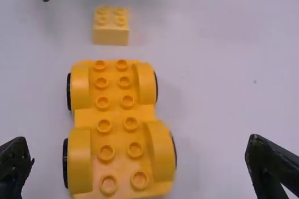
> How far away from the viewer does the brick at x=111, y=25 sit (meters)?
approx. 0.200 m
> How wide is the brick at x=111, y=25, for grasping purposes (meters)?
approx. 0.033 m
